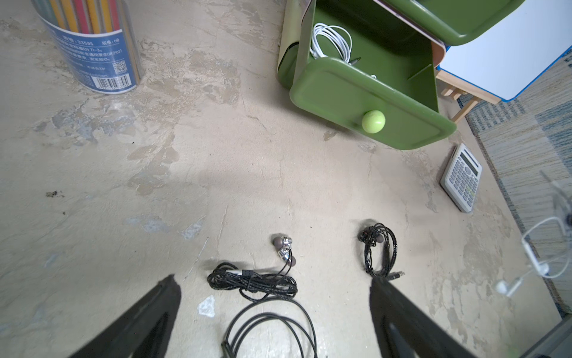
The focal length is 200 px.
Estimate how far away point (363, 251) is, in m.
0.284
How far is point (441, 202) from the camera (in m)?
0.395
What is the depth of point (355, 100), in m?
0.209
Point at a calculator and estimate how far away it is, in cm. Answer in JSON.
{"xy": [461, 177], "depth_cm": 43.0}
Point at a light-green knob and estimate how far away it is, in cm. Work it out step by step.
Pixel: (374, 118)
Edge pixels: (362, 121), (385, 121)
Size in the image = 385 − 362 = 23 px
Real size ≈ 2.4 cm
Distance = focal length × real size ÷ size in the image = 200 × 2.4 ÷ 23 = 20.9 cm
